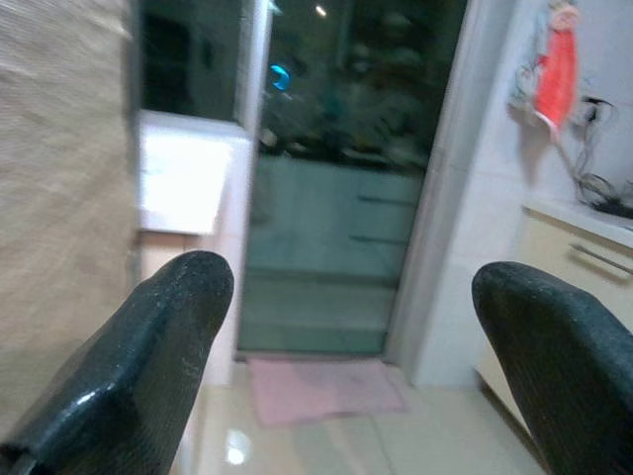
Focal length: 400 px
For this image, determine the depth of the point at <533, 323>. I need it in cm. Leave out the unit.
7.9
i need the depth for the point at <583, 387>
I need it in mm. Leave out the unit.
66
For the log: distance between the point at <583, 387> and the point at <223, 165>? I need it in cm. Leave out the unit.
95.2
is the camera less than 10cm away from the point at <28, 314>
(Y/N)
N
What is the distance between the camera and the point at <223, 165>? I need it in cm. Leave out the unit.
95.6
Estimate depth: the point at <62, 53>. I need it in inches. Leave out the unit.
10.5
